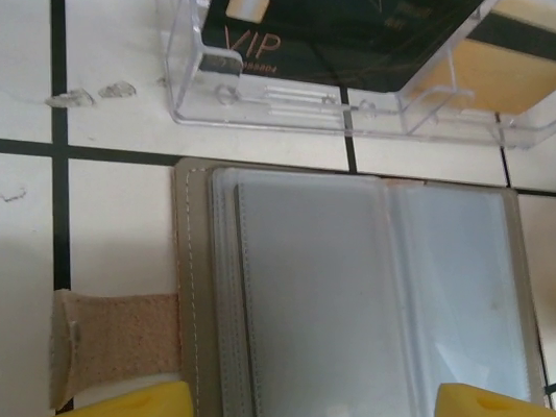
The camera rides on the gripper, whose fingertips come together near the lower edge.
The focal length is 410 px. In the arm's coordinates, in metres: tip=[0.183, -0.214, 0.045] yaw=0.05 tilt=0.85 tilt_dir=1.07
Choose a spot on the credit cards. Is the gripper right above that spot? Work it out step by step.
Credit cards: at (331, 30)
Going straight down, the gripper lands at: (261, 390)
Offset right in the image ≈ 0.012 m
Offset up in the image ≈ 0.113 m
Image right, in the arm's axes = (cos(yaw), sin(yaw)) = (cos(0.05), sin(0.05)) = (0.999, 0.050)
Image up, in the arm's axes = (-sin(yaw), cos(yaw)) = (-0.050, 0.999)
Move = offset right · image right + offset up · image up = 0.012 · (0.999, 0.050) + 0.113 · (-0.050, 0.999) = (0.006, 0.113) m
Target = tip + move = (0.183, -0.214) + (0.006, 0.113) = (0.189, -0.101) m
Distance to move = √(0.006² + 0.113²) = 0.113 m
Lined up (within 0.02 m)? 0.113 ≥ 0.02, so no
